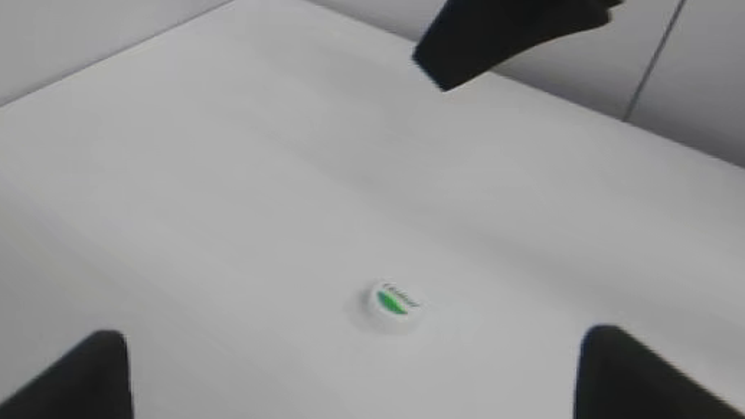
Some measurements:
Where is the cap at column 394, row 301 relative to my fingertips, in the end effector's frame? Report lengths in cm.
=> 2.9 to the right, then 14.9 down, then 26.9 forward
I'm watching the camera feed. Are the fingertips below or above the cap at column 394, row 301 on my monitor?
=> below
